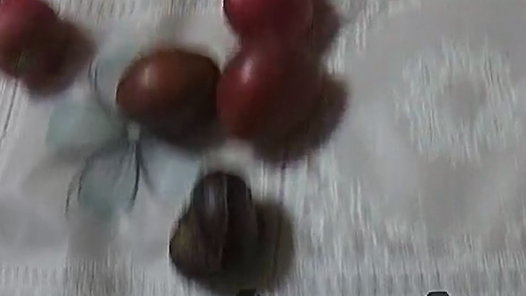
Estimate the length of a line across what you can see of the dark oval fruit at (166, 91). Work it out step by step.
True size ≈ 3.4 cm
Endpoints: (161, 134), (173, 47)
Apparent size = √((173 − 161)² + (134 − 47)²) = 88 px
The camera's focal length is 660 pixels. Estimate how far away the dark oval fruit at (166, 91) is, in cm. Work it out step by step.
Distance from the camera = focal length × true size ÷ apparent size = 660 × 3.4 ÷ 88 = 25.5 cm
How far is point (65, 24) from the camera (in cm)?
28.0
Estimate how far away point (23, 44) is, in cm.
25.1
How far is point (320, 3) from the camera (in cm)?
26.6
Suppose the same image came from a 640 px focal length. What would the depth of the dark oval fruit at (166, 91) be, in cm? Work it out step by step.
Distance from the camera = focal length × true size ÷ apparent size = 640 × 3.4 ÷ 88 = 24.7 cm
